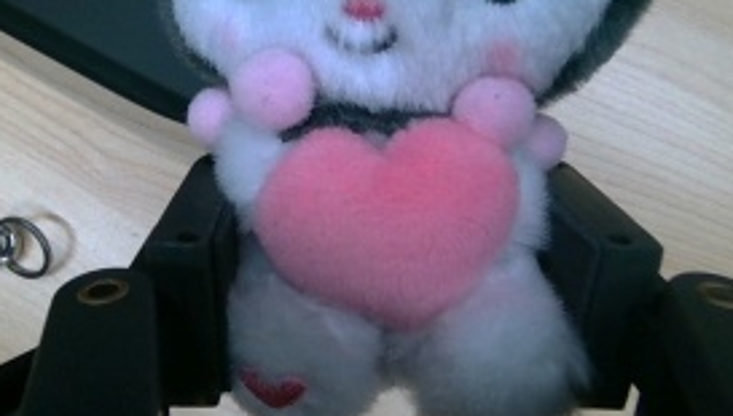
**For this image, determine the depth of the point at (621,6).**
It's 7.7 cm away.

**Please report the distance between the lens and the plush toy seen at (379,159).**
Close to 7.6 cm.

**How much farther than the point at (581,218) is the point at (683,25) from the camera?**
Roughly 16.4 cm.

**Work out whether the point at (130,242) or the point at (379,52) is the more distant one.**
Looks like the point at (130,242).

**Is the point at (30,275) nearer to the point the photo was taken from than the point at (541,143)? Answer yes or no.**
no

